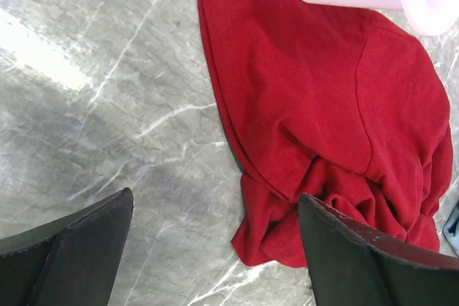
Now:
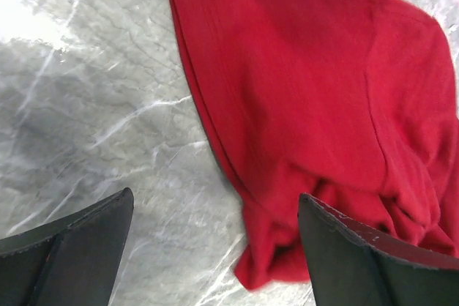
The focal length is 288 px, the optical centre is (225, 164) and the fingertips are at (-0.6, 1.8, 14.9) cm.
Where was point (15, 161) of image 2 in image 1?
[81, 142]
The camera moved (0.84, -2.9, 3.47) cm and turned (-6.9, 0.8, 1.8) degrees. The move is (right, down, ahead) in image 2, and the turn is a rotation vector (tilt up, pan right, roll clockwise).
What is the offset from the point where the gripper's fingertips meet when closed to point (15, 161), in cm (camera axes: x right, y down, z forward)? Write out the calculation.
Match in image 1: (81, 142)
Lens distortion: small
Without the rotation = (81, 142) rotated by (6.9, -0.8, -1.8) degrees = (72, 111)
Disparity in x = 72 - 15 = 57 px
Pixels from centre = 72 - 225 = -153 px
Depth = (focal length * move right - pixels from centre * move ahead) / disparity = (288 * 0.84 - (-153) * 3.47) / 57 = (241.92 - (-530.91)) / 57 = 772.83 / 57 = 13.6 cm
Right of the camera: about -10.1 cm
Down from the camera: about -0.1 cm
From the fingertips = (right, down, depth) - fingertips = (-10.1, -0.1, 13.6) - (-0.6, 1.8, 14.9) = (-9.5, -1.9, -1.3) cm
Is that point where the fingertips would close? no
